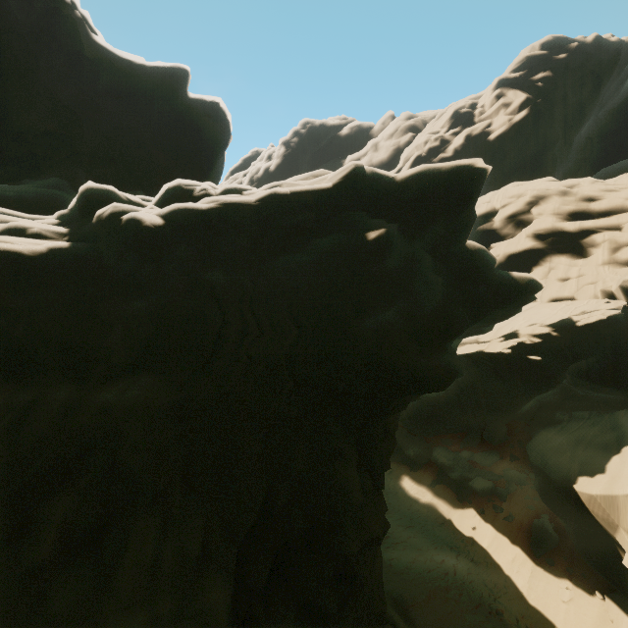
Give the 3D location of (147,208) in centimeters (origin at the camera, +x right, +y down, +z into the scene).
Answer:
(-525, -333, 991)

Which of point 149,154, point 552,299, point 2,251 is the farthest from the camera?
point 149,154

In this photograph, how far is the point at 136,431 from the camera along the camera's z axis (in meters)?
7.68

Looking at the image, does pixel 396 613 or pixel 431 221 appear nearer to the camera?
pixel 431 221

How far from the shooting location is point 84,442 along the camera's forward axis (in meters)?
7.08

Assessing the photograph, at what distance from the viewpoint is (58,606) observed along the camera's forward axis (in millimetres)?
5488

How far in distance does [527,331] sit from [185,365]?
1913cm

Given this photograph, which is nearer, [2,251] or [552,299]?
[2,251]

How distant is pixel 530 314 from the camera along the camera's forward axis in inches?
869

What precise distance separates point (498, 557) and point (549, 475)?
5.36m

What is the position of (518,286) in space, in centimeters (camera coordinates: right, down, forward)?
(668, -91, 1026)

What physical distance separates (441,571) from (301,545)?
12740 mm

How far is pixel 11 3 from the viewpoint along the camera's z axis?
83.3ft

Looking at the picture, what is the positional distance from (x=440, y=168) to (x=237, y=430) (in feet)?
31.9

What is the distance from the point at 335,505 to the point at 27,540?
643cm

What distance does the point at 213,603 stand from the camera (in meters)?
6.35

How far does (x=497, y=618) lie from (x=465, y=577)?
1.93 meters

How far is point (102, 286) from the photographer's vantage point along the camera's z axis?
866 centimetres

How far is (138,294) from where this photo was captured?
920 centimetres

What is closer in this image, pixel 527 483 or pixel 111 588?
pixel 111 588

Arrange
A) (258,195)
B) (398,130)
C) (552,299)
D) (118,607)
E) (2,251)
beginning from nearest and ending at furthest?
(118,607) → (2,251) → (258,195) → (552,299) → (398,130)

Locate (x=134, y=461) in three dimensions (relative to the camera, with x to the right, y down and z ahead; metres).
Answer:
(-4.12, 3.40, 7.23)

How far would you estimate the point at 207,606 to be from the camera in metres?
6.28
